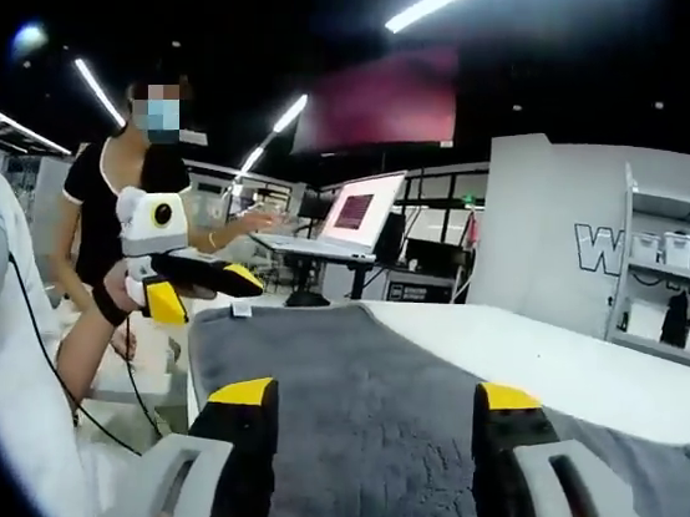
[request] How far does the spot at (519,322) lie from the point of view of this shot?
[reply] 53.2 centimeters
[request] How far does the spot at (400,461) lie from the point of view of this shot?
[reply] 15.2 centimeters
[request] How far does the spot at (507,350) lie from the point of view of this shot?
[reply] 36.9 centimeters
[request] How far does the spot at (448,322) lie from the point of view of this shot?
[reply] 51.0 centimeters
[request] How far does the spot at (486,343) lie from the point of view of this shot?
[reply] 40.2 centimeters
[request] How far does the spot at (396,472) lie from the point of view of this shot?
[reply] 14.1 centimeters
